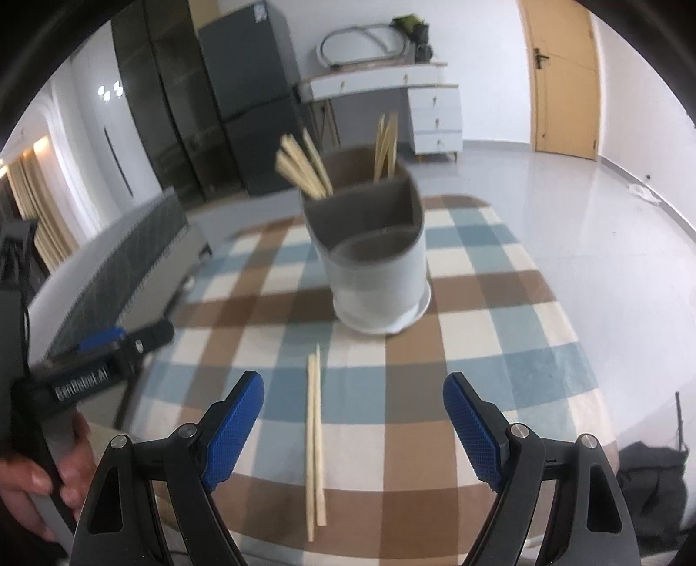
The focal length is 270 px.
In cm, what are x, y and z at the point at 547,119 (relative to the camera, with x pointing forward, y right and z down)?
(148.7, 169.9, -161.5)

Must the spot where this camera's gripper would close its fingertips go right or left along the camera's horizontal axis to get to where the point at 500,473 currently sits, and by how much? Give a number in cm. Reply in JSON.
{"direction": "right", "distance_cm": 4.2}

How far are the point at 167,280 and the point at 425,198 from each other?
3.023 ft

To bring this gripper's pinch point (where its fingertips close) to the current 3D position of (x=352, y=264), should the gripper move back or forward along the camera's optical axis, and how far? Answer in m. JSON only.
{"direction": "forward", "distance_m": 0.091}

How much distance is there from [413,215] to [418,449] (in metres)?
0.218

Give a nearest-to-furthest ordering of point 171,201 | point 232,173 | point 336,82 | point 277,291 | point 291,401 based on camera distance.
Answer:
point 291,401 → point 277,291 → point 171,201 → point 336,82 → point 232,173

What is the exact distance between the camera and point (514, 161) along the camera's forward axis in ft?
5.062

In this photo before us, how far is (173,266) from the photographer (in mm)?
868

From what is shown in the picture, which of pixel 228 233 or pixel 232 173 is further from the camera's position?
pixel 232 173

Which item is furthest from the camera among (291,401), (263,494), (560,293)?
(560,293)

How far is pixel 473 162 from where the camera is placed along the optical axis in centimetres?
156.9

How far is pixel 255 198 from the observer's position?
1728 millimetres

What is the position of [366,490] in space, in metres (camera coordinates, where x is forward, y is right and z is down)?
(0.183, 0.009, 0.157)

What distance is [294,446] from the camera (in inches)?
8.75

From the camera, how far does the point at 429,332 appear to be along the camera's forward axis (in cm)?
28.5

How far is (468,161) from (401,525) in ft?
6.553

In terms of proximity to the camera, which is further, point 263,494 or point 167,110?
point 167,110

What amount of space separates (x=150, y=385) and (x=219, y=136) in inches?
71.51

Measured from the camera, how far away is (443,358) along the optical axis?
259mm

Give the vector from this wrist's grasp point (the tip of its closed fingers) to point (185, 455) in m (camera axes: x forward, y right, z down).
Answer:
(-0.069, -0.053, 0.010)

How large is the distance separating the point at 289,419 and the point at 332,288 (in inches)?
5.50

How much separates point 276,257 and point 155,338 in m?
0.328

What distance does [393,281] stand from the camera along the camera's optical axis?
9.28 inches

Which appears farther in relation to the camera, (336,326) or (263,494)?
(336,326)

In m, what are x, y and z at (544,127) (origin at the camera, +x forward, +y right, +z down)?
(1.551, 1.692, -1.553)

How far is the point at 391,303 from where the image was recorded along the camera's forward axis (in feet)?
0.841

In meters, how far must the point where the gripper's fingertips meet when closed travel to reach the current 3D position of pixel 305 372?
0.164
